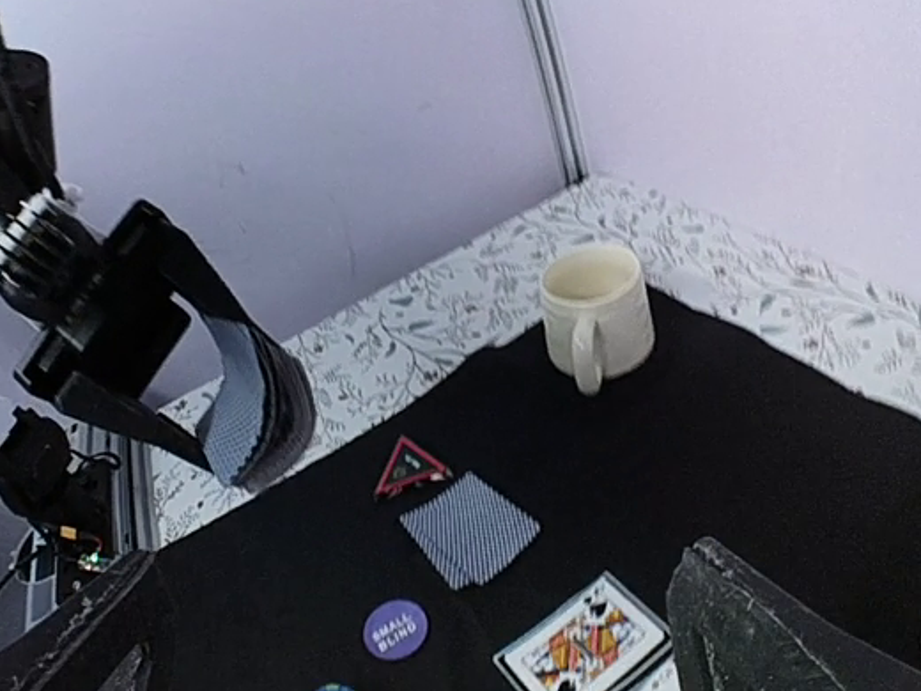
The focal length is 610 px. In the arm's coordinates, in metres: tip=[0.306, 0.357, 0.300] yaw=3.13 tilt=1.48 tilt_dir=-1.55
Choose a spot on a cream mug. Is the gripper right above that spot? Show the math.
Cream mug: pixel (601, 339)
Spot straight below the gripper: below the image
Offset right in the image ≈ 0.082 m
Offset up in the image ≈ 0.335 m
Image right, in the arm's axes = (cos(yaw), sin(yaw)) = (cos(3.13), sin(3.13)) = (-1.000, 0.012)
Image up, in the arm's axes = (-sin(yaw), cos(yaw)) = (-0.012, -1.000)
Move = offset right × image right + offset up × image up = 0.082 × (-1.000, 0.012) + 0.335 × (-0.012, -1.000) = (-0.086, -0.334) m
Target = tip + move = (0.306, 0.357) + (-0.086, -0.334) = (0.220, 0.023) m
Length of the move = √((-0.086)² + (-0.334)²) = 0.345 m
Lined up (within 0.02 m)? 0.345 ≥ 0.02, so no
